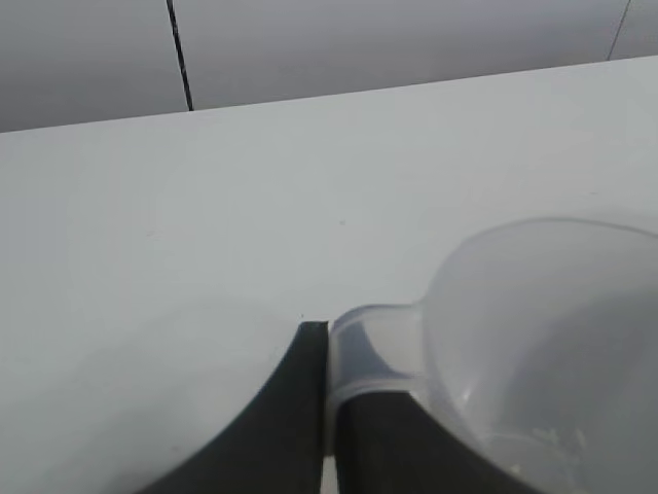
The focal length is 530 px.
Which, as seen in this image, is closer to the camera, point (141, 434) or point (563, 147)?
point (141, 434)

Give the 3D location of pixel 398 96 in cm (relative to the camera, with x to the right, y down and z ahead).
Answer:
(4.4, -9.6, 37.4)

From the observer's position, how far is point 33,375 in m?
0.21

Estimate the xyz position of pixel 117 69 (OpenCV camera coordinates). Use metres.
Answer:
(-0.162, -0.122, 0.398)

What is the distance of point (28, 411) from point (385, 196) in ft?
0.62

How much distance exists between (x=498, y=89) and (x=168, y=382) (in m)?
0.30

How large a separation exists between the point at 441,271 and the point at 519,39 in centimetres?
31.8

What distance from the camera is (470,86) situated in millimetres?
383

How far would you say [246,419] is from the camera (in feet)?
0.26

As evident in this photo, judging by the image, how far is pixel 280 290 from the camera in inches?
9.51

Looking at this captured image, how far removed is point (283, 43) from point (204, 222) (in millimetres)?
207

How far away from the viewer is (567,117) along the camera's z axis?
1.146 feet

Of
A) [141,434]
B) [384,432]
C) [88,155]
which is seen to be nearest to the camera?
[384,432]

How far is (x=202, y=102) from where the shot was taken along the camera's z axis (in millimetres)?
427

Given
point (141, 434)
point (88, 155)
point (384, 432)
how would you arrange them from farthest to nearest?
point (88, 155), point (141, 434), point (384, 432)

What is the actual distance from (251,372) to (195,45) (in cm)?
28.5

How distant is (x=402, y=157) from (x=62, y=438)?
0.22 meters

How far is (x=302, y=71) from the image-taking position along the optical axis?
439mm

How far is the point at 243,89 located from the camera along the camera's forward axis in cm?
43.2

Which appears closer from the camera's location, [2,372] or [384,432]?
[384,432]

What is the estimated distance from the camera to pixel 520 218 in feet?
0.89

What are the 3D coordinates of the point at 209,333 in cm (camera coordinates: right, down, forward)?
(-5.3, 4.2, 22.4)

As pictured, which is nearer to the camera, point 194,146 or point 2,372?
point 2,372
